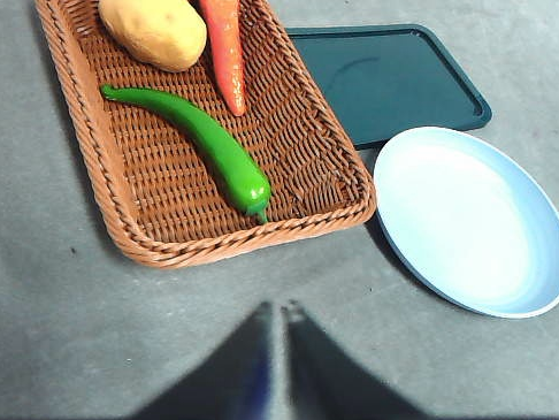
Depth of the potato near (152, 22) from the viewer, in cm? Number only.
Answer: 41.3
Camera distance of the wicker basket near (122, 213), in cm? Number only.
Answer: 31.1
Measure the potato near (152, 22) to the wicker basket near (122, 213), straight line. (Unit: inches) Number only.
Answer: 7.1
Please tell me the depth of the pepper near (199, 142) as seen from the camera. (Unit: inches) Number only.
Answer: 15.8
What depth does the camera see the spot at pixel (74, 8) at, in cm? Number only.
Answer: 43.9
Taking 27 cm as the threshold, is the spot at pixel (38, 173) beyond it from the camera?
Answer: yep
